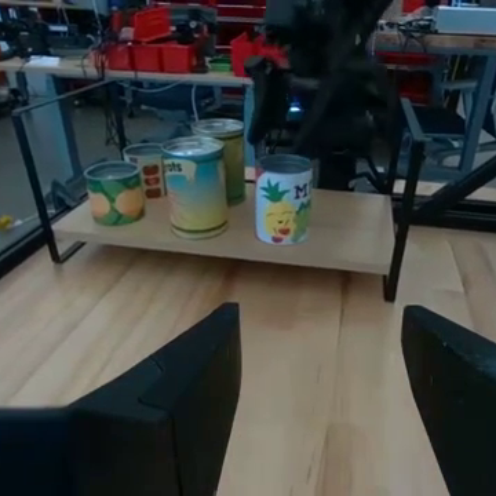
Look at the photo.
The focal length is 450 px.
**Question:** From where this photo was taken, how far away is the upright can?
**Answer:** 18.6 inches

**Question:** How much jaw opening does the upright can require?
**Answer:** 2.3 inches

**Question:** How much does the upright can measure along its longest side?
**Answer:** 3.9 inches

